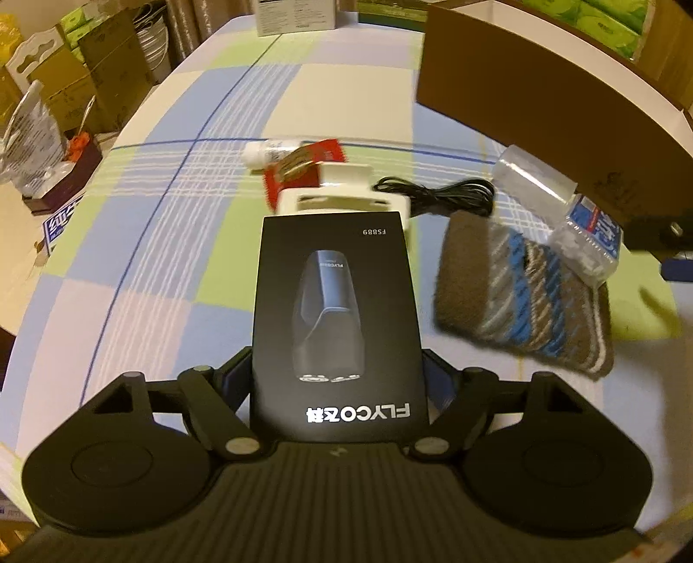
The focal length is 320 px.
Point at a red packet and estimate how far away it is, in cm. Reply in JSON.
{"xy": [297, 170], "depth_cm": 22.5}
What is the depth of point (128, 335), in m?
0.191
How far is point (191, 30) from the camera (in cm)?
105.3
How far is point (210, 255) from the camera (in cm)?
22.2
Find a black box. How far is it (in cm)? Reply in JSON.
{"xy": [335, 331], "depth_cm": 12.6}
